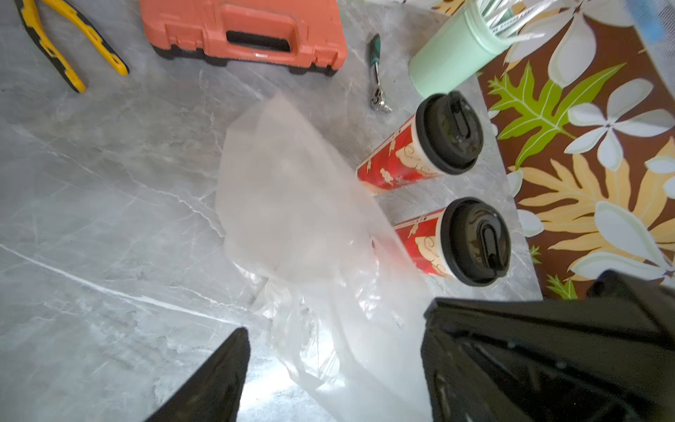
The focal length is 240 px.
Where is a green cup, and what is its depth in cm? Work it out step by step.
Pixel: (462, 47)
Edges: (436, 33), (470, 75)
Size in the image = √((470 − 436)² + (75 − 33)²) = 54 px
Real size ≈ 9.9 cm
Depth = focal length × real size / size in the image = 240 × 9.9 / 54 = 44.0 cm
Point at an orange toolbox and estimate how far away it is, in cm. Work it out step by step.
Pixel: (287, 32)
Edges: (147, 37), (344, 37)
Size in the image = 344 − 147 = 197 px
Real size ≈ 26.2 cm
Depth = focal length × real size / size in the image = 240 × 26.2 / 197 = 31.9 cm
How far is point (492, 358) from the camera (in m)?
0.106
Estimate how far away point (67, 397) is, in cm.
22.7
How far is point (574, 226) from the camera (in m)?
0.539
